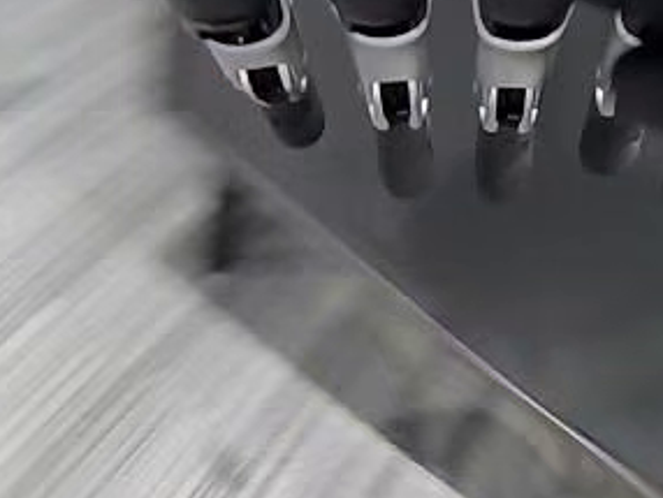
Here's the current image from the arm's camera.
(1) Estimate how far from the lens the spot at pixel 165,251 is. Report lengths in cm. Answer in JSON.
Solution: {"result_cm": 73.8}
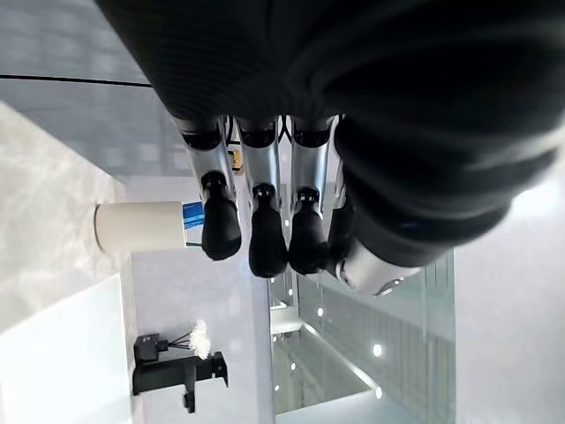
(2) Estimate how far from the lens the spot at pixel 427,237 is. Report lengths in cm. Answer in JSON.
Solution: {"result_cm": 7.2}
